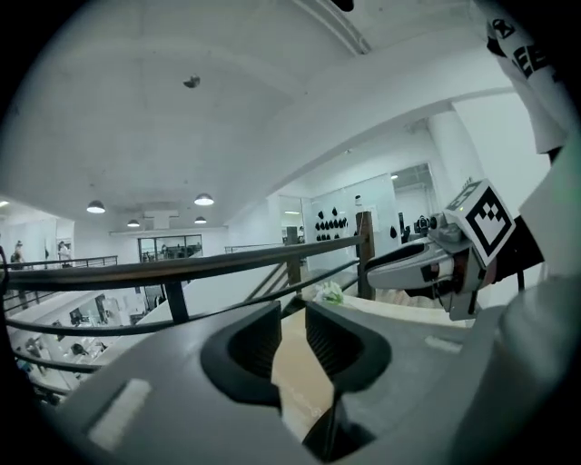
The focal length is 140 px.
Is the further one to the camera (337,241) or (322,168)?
(322,168)

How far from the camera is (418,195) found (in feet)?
12.268

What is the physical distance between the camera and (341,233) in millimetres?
3809

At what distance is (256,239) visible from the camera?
162.86 inches

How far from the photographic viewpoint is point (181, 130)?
194.9 cm

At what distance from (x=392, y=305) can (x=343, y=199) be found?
12.035ft

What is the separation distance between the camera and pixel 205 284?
1.621 metres

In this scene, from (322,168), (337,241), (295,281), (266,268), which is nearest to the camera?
(337,241)

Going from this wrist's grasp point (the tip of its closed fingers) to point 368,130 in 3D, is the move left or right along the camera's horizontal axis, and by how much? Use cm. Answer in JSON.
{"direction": "right", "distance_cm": 83.7}

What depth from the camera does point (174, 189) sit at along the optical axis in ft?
12.191

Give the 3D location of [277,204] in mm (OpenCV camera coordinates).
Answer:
(-409, -796, 3625)

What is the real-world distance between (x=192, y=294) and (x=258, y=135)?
11.289 feet

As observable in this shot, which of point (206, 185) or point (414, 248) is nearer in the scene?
point (414, 248)

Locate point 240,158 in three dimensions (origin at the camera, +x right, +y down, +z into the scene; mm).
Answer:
(-1463, -2121, 3400)

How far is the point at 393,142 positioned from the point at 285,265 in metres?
3.782

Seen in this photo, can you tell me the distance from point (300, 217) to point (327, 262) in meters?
1.752

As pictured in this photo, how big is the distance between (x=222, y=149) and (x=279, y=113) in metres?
1.645

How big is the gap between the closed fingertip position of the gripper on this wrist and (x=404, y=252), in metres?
0.169

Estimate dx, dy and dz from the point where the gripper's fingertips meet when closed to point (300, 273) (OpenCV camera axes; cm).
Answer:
(13.3, 69.2, 239.7)

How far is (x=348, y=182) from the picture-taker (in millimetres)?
3535

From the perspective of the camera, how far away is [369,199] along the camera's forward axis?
315.3 cm

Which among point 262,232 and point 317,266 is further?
point 317,266

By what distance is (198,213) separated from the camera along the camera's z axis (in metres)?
5.544

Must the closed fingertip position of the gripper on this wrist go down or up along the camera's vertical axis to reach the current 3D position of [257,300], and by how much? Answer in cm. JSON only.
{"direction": "down", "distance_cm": 24.8}

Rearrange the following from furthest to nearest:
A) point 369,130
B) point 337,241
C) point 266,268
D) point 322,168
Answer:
point 322,168, point 266,268, point 369,130, point 337,241

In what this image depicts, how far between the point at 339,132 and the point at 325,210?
2841mm

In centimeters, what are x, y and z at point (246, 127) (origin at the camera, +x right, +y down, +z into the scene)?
(-101.5, -235.8, 248.5)
